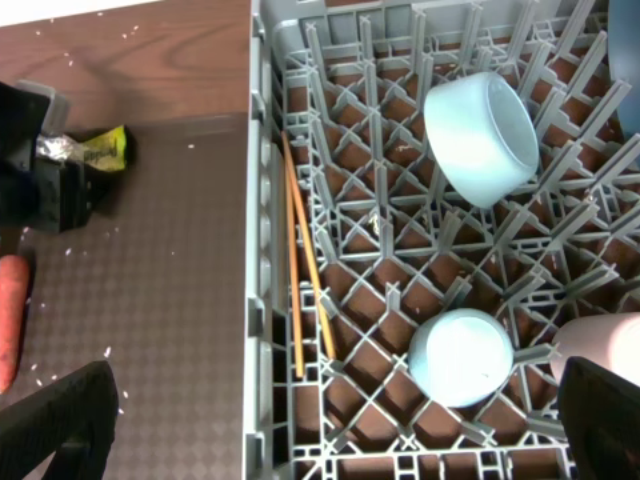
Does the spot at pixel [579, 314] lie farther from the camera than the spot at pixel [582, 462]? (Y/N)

Y

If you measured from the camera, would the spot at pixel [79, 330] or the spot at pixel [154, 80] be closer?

the spot at pixel [79, 330]

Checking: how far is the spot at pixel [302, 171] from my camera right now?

458mm

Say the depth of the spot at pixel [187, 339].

426mm

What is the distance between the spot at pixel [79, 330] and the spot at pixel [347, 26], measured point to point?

432mm

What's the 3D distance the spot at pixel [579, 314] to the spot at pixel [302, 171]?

296mm

